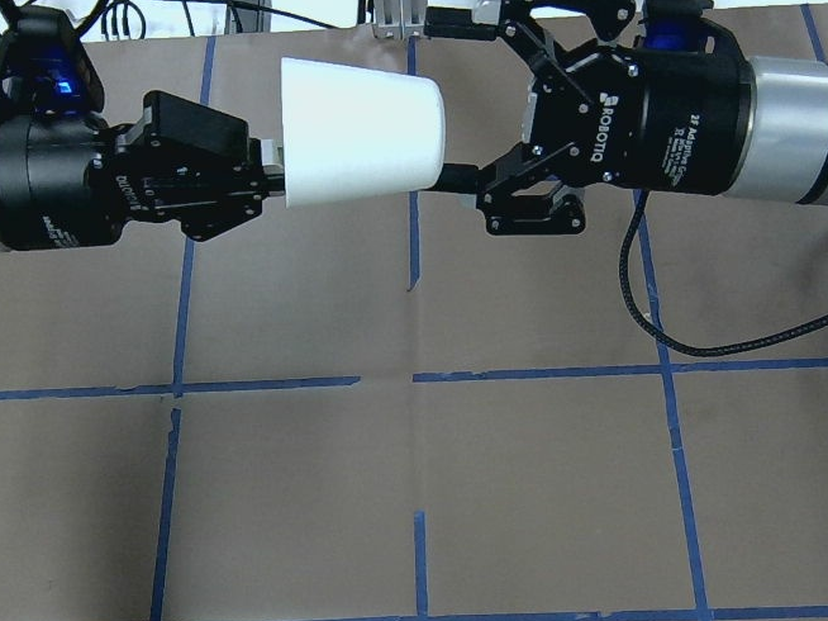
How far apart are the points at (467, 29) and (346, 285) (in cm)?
49.7
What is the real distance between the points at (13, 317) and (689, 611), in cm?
73.8
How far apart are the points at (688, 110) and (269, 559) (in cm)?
54.1
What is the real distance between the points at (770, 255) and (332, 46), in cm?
56.5
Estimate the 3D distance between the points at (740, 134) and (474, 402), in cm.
44.5
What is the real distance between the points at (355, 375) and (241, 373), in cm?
11.7
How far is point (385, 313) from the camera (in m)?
0.916
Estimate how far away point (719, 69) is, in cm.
45.8
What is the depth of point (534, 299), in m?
0.911
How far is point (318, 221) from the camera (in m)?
0.964
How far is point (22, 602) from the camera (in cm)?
80.7
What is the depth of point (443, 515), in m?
0.827
